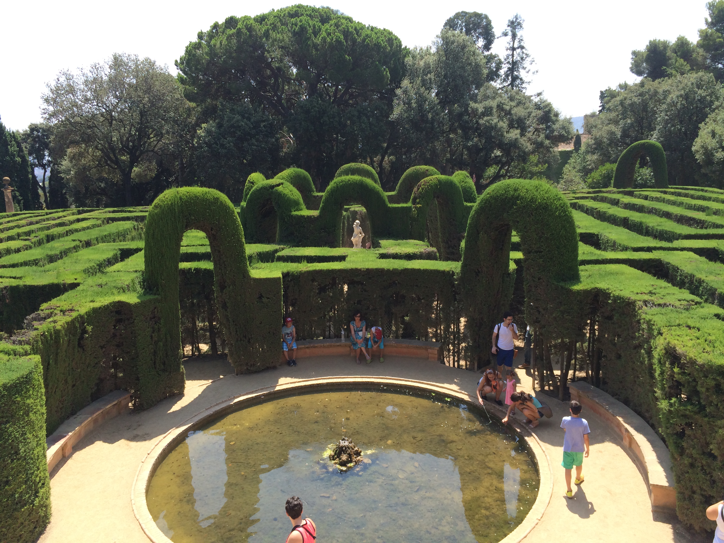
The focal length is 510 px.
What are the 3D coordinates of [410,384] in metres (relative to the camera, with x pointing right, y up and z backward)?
(1.10, -2.59, -11.76)

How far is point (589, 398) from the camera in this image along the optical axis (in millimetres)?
10109

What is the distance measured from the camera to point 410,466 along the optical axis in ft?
28.6

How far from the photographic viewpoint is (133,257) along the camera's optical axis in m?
15.2

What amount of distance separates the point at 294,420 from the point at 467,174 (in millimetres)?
19522

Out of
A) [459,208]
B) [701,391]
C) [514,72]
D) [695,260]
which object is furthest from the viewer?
[514,72]

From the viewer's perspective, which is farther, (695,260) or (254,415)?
(695,260)

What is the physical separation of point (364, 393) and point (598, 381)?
4.98m

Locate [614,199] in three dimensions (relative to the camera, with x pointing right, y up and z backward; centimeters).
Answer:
(1355, 385, -2764)

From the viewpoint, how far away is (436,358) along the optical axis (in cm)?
1324

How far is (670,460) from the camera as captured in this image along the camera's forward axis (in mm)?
7652

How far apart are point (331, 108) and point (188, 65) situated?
11712mm

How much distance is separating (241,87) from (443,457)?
122 ft

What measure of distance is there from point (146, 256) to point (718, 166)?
34.9 meters

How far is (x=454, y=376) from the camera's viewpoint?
12.2 metres

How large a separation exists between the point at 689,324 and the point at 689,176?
122 feet

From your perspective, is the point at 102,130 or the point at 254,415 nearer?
the point at 254,415

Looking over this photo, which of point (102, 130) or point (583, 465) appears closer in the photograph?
point (583, 465)

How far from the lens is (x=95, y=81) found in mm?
37250

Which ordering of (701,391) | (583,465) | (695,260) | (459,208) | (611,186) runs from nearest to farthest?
(701,391), (583,465), (695,260), (459,208), (611,186)

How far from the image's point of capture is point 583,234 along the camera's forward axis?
18.6 meters

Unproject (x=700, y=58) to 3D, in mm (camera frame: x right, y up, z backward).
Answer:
(36141, 22717, -54969)

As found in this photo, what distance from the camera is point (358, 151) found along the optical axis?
41.7 metres
